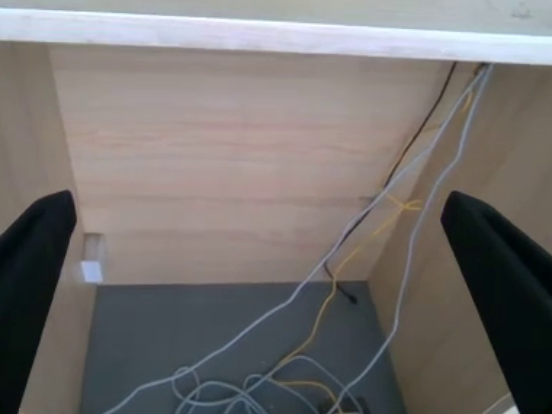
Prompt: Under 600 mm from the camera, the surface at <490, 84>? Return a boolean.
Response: false

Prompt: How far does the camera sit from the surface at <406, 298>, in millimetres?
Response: 1178 mm

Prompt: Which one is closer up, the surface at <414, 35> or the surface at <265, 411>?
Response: the surface at <414, 35>

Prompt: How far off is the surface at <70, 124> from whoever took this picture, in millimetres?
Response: 876 mm

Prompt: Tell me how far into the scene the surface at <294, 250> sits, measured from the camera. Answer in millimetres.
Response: 1241 mm

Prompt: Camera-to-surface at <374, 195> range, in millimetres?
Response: 1137 mm

